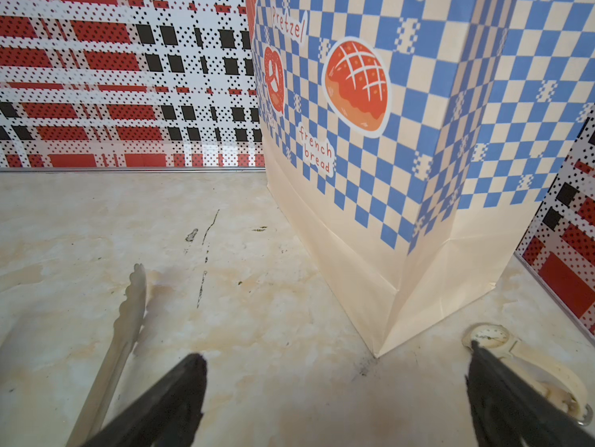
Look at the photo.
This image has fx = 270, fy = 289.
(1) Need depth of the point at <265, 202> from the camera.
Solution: roughly 38.2cm
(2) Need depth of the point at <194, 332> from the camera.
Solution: roughly 23.5cm
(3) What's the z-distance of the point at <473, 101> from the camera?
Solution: roughly 12.4cm
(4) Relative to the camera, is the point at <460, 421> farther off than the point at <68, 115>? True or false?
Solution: false
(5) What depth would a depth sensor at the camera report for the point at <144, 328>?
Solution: roughly 24.1cm
